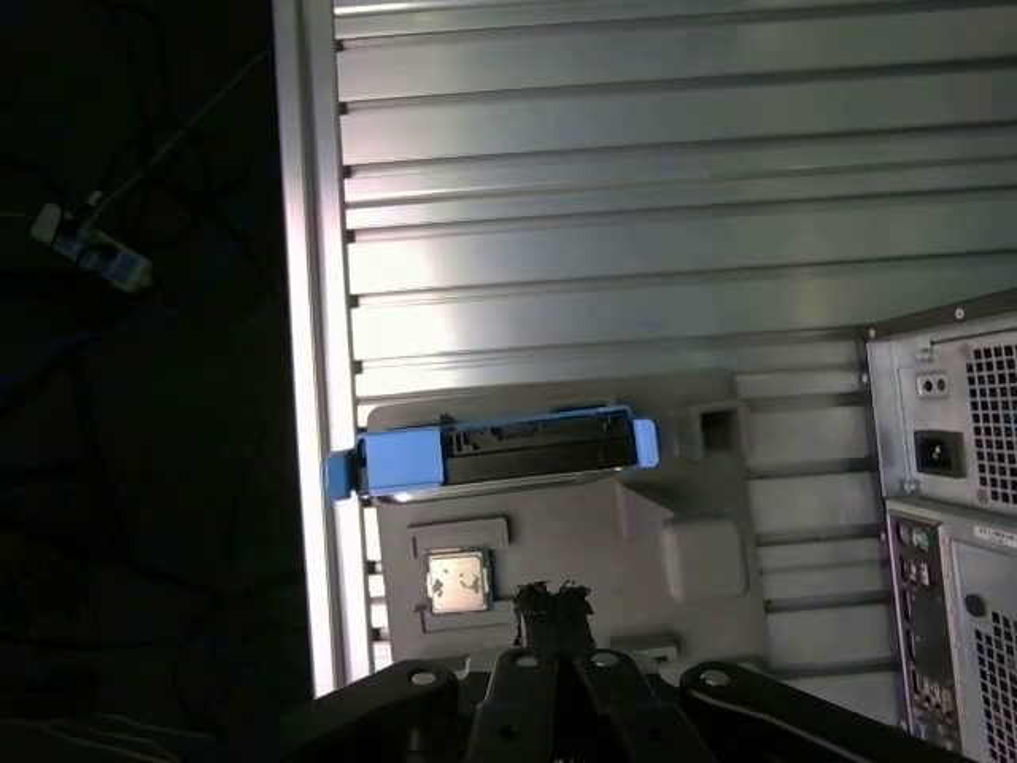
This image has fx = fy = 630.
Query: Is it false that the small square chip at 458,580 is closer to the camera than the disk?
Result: yes
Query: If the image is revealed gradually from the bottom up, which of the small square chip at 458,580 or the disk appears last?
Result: the disk
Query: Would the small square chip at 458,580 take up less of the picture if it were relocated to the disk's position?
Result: no
